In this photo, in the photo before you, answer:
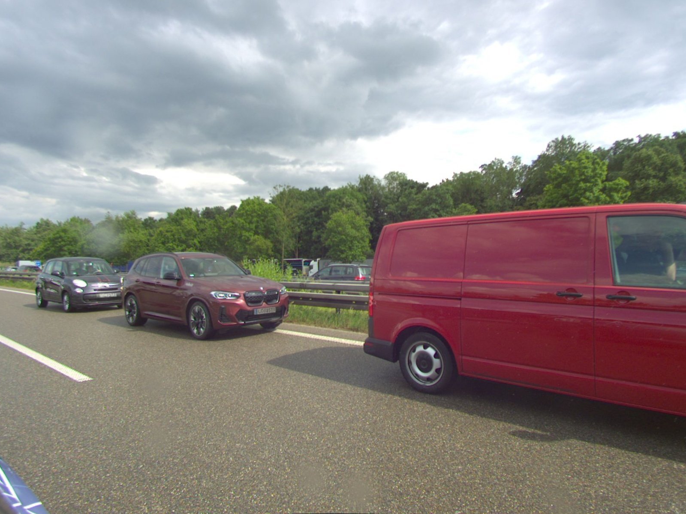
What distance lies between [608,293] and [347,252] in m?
46.2

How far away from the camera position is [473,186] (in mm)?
78950

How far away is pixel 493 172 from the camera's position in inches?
2894

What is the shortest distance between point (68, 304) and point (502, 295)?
1282 centimetres

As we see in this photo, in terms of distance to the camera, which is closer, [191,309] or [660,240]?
[660,240]

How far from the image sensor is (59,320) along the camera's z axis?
11.2 m

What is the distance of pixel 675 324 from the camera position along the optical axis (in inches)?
126

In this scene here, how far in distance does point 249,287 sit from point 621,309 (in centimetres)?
618

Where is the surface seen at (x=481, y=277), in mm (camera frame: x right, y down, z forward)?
(1365, 194, 4232)

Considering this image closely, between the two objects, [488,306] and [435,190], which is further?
[435,190]

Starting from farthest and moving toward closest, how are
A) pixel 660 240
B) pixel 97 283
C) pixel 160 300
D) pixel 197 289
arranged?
pixel 97 283, pixel 160 300, pixel 197 289, pixel 660 240

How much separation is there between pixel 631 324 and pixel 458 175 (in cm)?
7603

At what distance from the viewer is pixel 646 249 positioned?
13.3 feet

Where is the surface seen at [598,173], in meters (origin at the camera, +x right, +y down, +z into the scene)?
(18.65, -5.92, 31.47)

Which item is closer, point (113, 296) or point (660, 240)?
point (660, 240)

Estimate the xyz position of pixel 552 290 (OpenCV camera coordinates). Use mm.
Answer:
(1841, 288, 3792)

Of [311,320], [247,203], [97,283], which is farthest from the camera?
[247,203]

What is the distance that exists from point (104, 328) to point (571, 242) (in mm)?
9739

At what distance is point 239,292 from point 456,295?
463 centimetres

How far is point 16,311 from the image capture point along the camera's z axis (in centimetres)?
1346

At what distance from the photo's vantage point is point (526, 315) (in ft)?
12.9

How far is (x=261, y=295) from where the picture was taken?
803cm

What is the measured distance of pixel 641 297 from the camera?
11.1 feet
